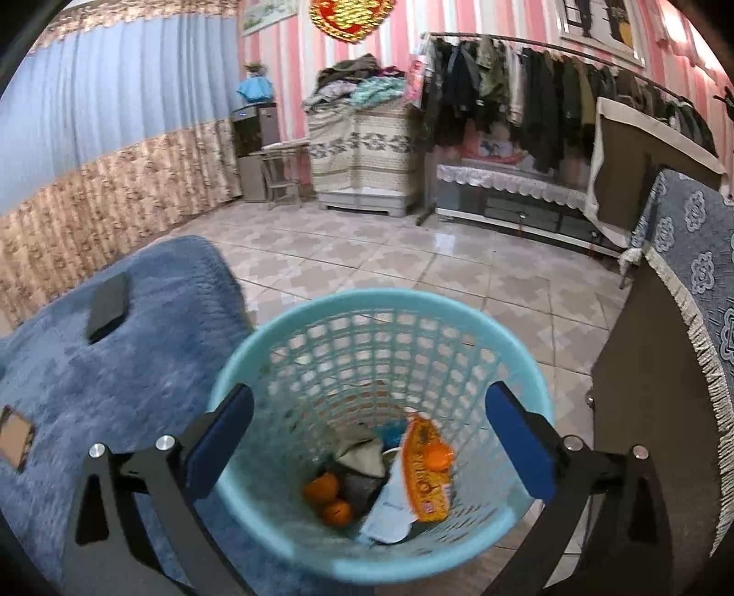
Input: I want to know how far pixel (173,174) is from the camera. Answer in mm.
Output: 2016 mm
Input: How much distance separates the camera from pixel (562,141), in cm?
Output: 113.8 cm
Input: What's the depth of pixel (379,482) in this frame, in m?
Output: 0.276 m
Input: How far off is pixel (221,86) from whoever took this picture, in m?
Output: 1.987 m
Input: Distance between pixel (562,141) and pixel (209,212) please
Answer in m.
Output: 3.104 m
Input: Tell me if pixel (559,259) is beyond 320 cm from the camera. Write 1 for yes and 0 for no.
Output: 0
